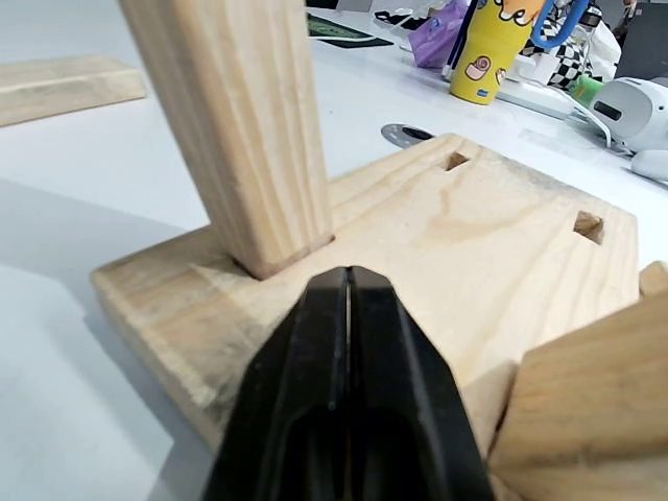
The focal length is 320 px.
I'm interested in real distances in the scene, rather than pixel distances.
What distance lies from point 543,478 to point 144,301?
0.363ft

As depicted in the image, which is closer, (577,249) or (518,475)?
(518,475)

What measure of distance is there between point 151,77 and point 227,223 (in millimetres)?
40

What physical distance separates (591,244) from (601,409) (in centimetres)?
12.9

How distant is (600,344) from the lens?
0.258ft

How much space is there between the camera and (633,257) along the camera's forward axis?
0.166 metres

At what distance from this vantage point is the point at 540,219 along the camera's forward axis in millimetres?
168

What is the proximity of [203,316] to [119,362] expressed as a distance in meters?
0.031

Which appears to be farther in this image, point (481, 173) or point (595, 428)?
point (481, 173)

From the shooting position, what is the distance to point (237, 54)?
70 millimetres

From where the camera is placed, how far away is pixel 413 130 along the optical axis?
0.310m

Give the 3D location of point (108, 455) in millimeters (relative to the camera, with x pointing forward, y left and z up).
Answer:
(80, 58, -48)

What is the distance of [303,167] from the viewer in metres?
0.096

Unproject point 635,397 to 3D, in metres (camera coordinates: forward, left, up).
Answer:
(0.062, -0.059, -0.026)

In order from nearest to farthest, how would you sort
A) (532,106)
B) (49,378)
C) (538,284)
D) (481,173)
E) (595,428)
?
(595,428) → (49,378) → (538,284) → (481,173) → (532,106)

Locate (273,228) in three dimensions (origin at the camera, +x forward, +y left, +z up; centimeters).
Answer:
(9.8, 2.0, 1.2)

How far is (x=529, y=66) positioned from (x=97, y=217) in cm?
62.8

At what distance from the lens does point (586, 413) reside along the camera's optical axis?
70 millimetres

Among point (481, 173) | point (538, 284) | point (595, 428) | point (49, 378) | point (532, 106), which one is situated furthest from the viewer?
point (532, 106)

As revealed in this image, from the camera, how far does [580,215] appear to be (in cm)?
18.9

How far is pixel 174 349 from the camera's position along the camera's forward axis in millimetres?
83

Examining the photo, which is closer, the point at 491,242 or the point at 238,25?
the point at 238,25

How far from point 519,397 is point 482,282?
0.046 m
